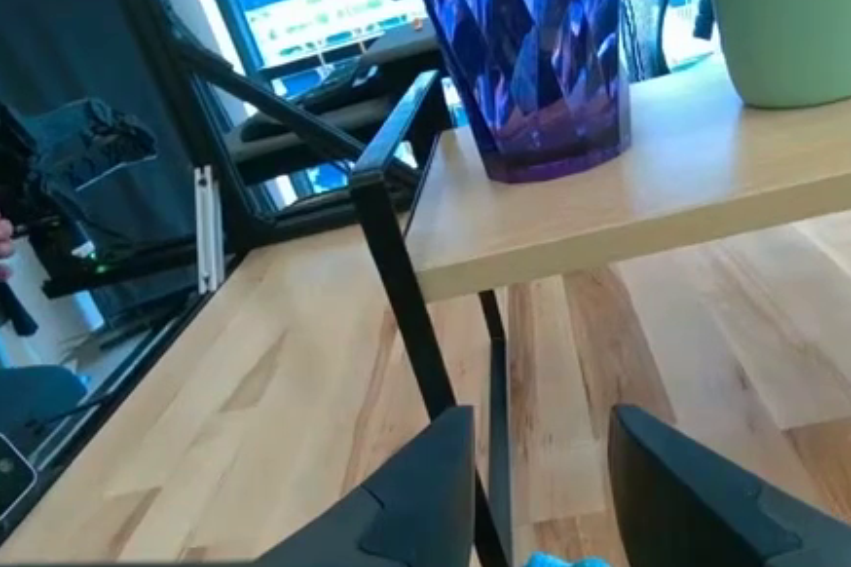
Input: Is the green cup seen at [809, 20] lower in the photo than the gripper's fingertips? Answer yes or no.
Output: No.
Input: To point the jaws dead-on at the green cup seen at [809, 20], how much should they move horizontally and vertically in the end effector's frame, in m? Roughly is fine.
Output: 0.10 metres right, 0.08 metres up.
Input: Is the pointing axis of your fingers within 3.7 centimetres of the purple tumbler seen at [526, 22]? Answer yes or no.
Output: No.
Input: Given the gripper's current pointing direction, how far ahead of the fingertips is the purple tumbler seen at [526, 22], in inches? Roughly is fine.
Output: 6 inches.
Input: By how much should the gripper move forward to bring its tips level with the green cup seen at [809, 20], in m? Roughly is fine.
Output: 0.15 metres.
